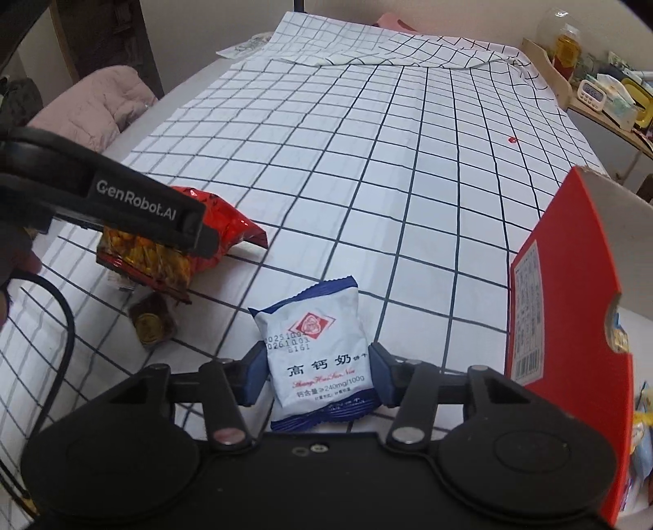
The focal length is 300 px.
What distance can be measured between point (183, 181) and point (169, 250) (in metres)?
0.167

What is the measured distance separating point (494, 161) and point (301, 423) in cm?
33.6

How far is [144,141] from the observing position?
340 mm

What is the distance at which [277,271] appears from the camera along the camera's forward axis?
21.8 centimetres

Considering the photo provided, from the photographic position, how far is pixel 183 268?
0.513ft

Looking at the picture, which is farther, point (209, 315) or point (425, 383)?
point (209, 315)

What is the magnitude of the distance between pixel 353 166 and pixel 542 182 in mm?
230

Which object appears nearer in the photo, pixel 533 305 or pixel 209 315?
pixel 533 305

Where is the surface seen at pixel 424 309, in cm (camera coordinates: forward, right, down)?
(19.9, 7.0, 2.1)

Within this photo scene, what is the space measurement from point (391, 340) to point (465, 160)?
9.09 inches

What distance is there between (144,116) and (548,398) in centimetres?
59.5

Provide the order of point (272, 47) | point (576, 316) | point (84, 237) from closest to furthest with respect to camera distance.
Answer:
point (576, 316) < point (84, 237) < point (272, 47)

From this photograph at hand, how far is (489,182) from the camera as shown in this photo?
0.273 metres

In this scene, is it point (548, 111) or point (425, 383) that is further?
point (548, 111)

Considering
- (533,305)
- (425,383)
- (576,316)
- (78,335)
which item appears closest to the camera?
(425,383)

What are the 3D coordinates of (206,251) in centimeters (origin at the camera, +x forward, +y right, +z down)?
(15.1, -6.0, -1.4)

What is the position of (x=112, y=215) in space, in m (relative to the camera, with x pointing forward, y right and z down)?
(0.077, -0.065, -0.019)

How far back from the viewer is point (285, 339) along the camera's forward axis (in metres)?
0.139

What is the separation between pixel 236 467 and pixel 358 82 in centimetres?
50.4

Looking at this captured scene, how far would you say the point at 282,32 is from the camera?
1.788 feet

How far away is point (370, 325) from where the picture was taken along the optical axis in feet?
0.636

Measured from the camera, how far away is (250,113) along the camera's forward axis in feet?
1.158

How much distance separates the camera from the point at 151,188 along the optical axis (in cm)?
8.7
